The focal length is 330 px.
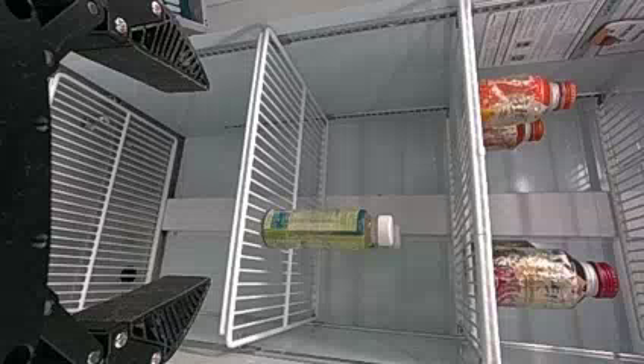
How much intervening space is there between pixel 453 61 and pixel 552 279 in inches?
15.07

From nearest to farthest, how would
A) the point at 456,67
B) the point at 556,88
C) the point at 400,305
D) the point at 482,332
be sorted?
1. the point at 482,332
2. the point at 556,88
3. the point at 456,67
4. the point at 400,305

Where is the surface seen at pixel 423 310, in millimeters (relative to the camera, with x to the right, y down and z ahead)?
(194, 264, 666)

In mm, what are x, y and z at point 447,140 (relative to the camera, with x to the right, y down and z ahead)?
(262, -88, 719)

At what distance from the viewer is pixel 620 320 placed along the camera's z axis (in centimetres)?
56.9

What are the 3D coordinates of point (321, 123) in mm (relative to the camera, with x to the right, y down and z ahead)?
(-14, -136, 789)

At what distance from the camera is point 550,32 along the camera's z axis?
19.46 inches

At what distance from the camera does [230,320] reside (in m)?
0.386

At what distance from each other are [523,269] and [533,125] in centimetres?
29.3

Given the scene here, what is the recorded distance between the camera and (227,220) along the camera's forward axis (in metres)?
0.826

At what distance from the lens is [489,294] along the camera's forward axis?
31.2 cm

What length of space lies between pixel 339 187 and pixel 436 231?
23.8 cm

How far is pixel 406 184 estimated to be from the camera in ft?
2.432

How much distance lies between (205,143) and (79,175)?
0.320 metres

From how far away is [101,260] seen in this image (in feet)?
2.346

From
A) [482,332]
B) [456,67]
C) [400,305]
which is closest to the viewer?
[482,332]

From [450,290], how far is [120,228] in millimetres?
750

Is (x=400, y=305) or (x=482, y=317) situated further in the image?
(x=400, y=305)

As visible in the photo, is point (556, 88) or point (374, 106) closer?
point (556, 88)

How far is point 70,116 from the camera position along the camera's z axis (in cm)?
66.9

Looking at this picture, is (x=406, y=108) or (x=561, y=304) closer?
(x=561, y=304)

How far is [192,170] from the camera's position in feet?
3.062

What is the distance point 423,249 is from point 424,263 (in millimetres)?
28
